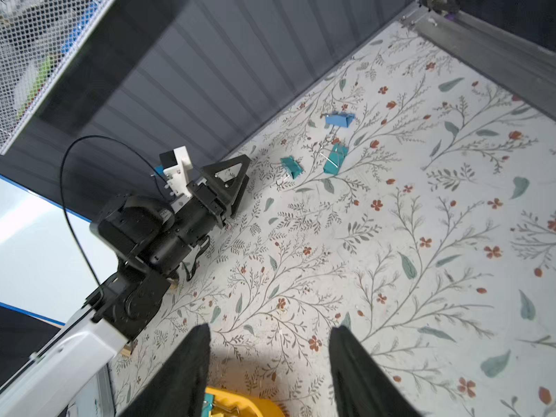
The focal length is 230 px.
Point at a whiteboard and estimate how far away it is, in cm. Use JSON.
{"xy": [16, 264], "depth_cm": 43.3}
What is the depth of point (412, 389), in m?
0.26
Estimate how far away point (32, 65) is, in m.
0.33
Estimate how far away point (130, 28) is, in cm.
42.2
